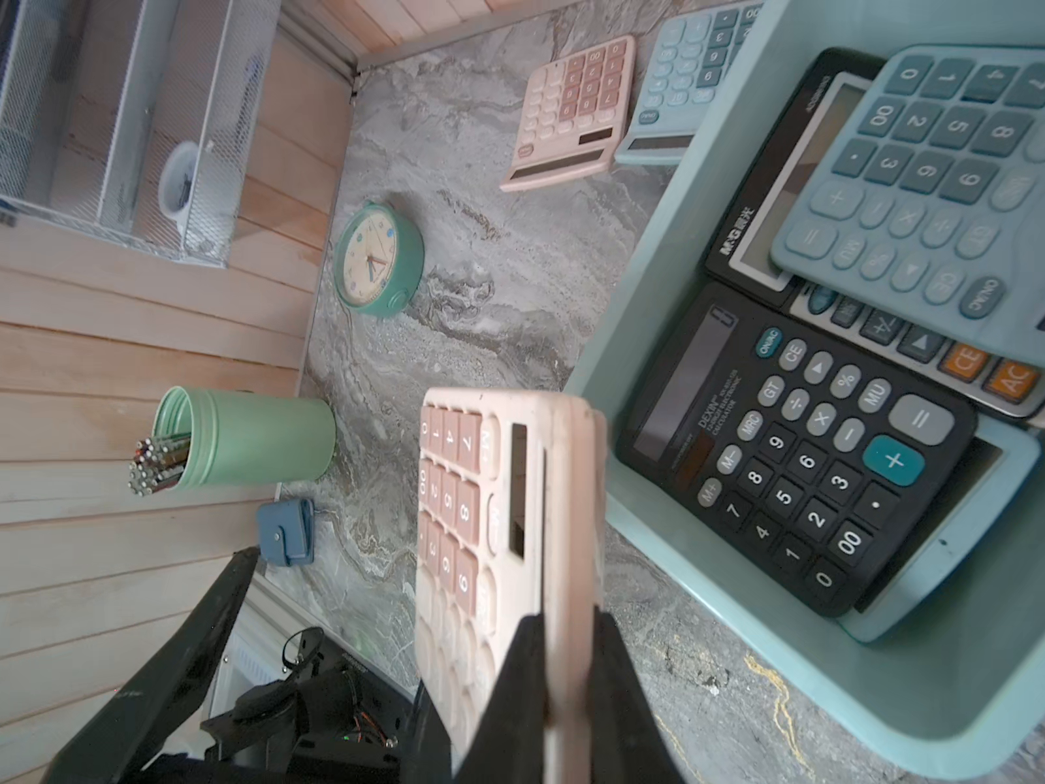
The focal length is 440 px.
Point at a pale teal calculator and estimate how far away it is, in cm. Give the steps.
Position in the image: (1010, 197)
Opposite edges: (993, 352), (1004, 48)
Size in pixels = √((1004 - 993)² + (352 - 48)²) = 304 px
Physical size ≈ 13.5 cm
Depth = focal length · physical size / size in pixels = 440 · 13.5 / 304 = 19.5 cm
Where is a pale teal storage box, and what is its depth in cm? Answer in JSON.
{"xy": [945, 692], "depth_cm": 17.5}
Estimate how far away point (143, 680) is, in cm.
16.0
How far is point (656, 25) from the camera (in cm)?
41.6
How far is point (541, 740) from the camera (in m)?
0.062
